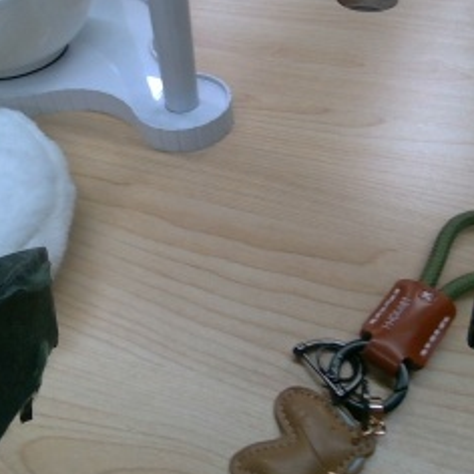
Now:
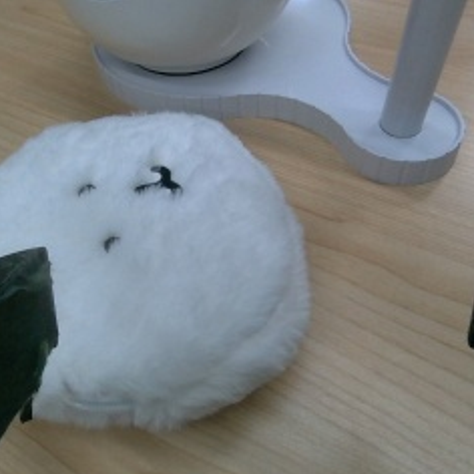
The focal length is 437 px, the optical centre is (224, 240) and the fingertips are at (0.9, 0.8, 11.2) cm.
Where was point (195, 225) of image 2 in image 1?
out of view
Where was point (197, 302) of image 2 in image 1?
out of view
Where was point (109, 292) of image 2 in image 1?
out of view
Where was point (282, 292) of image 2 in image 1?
[32, 229]
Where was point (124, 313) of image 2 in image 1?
out of view
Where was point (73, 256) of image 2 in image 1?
out of view
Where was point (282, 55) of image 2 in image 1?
[92, 56]
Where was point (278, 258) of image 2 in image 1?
[31, 203]
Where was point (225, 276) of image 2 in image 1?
out of view
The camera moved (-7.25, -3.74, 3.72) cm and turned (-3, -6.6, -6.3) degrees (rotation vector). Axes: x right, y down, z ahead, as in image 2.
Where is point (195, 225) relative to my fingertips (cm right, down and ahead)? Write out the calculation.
Match in image 1: out of view, so can't triangulate
Depth ≈ 14.8 cm
Right of the camera = (x - centre x) × depth / focal length = (195 - 224) × 14.8 / 437 = -1.0 cm
Down from the camera = (y - centre y) × depth / focal length = (225 - 240) × 14.8 / 437 = -0.5 cm
From the fingertips = (right, down, depth) - fingertips = (-1.0, -0.5, 14.8) - (0.9, 0.8, 11.2) = (-1.9, -1.3, 3.6) cm
Between the fingers? no
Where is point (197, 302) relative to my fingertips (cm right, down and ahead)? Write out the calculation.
Match in image 1: out of view, so can't triangulate
Depth ≈ 13.4 cm
Right of the camera = (x - centre x) × depth / focal length = (197 - 224) × 13.4 / 437 = -0.8 cm
Down from the camera = (y - centre y) × depth / focal length = (302 - 240) × 13.4 / 437 = 1.9 cm
From the fingertips = (right, down, depth) - fingertips = (-0.8, 1.9, 13.4) - (0.9, 0.8, 11.2) = (-1.7, 1.1, 2.2) cm
Between the fingers? no
